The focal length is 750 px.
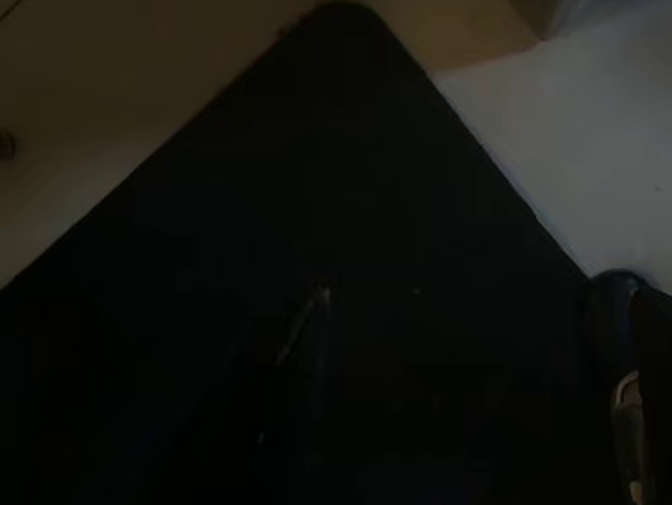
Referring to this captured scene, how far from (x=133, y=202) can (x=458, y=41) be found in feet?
1.085

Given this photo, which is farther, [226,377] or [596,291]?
[596,291]

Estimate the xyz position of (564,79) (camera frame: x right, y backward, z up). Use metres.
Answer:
(0.188, -0.595, 0.143)

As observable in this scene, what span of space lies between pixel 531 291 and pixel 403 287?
0.111m

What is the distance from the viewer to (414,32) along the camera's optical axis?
0.614 meters

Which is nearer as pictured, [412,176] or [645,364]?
[645,364]

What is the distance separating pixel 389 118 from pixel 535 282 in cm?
18.5

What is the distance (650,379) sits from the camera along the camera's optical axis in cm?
9.4

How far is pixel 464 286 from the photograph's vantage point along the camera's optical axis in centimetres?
63.5

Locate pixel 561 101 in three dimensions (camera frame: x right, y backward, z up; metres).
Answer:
(0.186, -0.598, 0.125)

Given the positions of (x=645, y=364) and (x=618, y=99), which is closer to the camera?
(x=645, y=364)

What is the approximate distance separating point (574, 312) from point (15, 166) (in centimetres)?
53.8

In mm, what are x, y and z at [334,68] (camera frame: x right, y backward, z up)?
(-1, -634, 155)

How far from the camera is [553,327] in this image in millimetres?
625

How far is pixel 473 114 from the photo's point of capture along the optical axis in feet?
2.015

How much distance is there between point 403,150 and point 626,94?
190mm

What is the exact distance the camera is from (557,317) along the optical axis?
2.046 ft

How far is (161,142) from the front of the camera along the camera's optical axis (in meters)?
0.692

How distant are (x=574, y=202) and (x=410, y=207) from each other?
5.46 inches

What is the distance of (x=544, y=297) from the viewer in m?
0.622

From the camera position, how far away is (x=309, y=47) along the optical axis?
2.094ft
